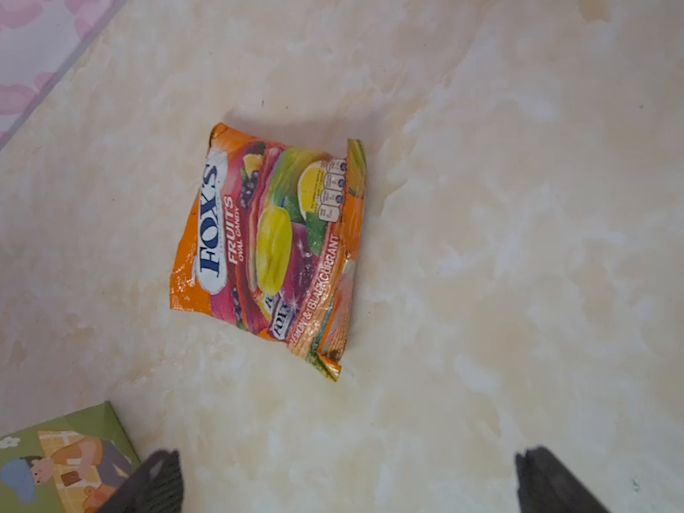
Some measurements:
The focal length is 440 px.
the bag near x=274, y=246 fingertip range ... 176 mm.
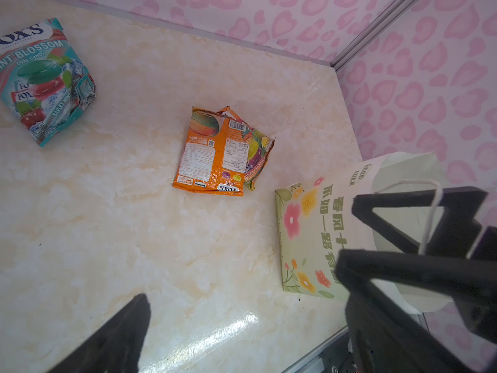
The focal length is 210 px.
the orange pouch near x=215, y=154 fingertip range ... 330 mm.
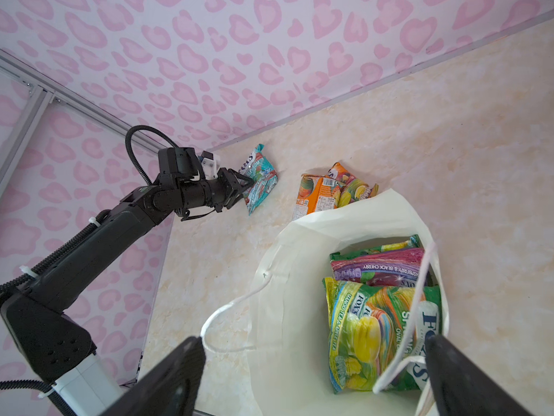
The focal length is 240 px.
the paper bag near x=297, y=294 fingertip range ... 239 mm.
